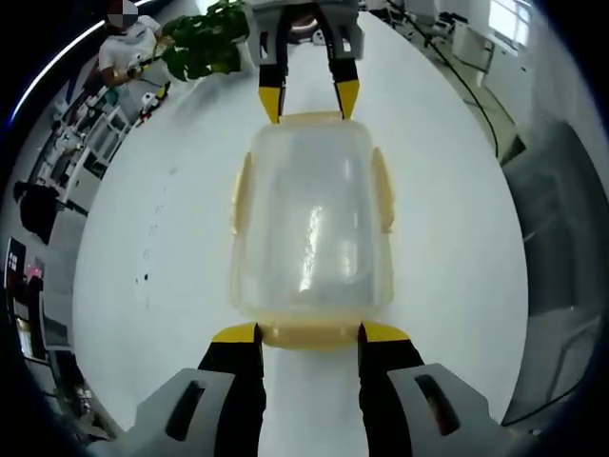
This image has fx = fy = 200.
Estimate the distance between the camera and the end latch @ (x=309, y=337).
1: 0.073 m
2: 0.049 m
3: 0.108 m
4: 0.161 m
3: 0.108 m
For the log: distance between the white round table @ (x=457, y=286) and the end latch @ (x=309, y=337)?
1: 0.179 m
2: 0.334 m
1: 0.179 m
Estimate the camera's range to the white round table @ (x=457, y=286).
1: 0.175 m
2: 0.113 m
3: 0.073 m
1: 0.175 m
